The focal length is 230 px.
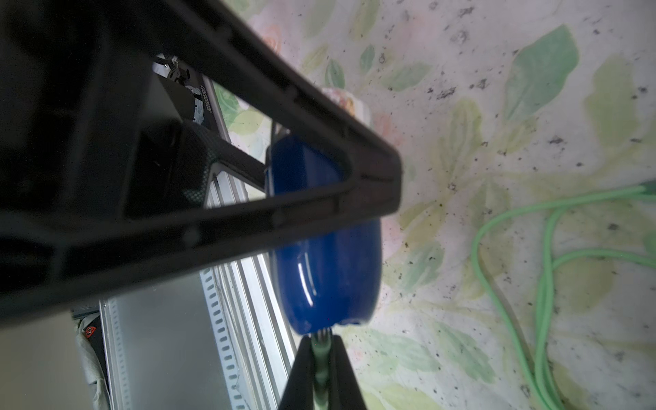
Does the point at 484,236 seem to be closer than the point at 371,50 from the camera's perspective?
Yes

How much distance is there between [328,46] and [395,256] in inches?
7.60

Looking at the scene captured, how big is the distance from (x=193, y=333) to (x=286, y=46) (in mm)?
377

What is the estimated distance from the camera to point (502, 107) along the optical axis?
0.150 metres

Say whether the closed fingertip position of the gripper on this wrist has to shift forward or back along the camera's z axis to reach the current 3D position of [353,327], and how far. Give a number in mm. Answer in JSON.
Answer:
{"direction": "forward", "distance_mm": 106}

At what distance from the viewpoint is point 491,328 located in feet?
0.493

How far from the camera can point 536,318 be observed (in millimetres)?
139

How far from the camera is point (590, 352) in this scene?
0.127 metres

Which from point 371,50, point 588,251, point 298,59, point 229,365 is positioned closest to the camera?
point 588,251

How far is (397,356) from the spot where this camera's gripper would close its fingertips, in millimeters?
118

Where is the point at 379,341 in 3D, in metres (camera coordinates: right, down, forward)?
(0.048, 0.097, 0.189)

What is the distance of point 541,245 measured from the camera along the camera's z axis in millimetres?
138

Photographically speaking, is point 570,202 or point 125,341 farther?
point 125,341

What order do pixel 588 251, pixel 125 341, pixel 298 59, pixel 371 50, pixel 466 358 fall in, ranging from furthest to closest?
1. pixel 125 341
2. pixel 298 59
3. pixel 371 50
4. pixel 466 358
5. pixel 588 251

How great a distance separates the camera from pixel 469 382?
15.6 cm

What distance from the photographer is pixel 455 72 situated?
16.4cm

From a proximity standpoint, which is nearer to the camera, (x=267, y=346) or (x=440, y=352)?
(x=440, y=352)

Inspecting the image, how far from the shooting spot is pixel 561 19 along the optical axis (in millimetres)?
136

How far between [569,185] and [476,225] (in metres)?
0.050

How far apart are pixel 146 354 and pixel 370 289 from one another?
1.736ft

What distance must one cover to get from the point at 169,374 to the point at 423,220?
0.448 meters

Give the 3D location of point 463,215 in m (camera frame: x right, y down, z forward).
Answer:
(0.098, 0.000, 0.160)

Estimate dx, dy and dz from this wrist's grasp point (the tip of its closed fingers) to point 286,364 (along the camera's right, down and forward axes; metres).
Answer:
(-0.038, 0.097, 0.148)

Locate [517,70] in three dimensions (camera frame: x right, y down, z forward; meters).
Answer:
(0.124, -0.086, 0.146)

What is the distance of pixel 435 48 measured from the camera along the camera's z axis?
171 millimetres

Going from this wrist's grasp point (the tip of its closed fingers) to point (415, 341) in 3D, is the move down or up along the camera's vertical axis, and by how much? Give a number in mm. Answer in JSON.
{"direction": "down", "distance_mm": 39}

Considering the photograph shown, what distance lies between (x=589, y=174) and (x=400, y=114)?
116 millimetres
